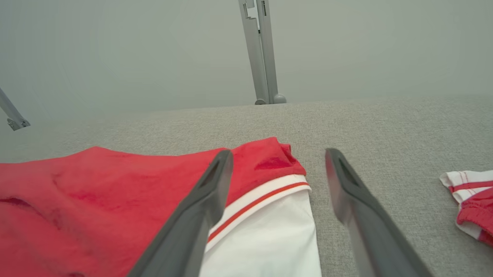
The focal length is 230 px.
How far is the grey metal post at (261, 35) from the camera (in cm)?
64.6
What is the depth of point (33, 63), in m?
0.74
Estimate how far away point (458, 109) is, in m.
0.34
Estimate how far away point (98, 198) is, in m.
0.20
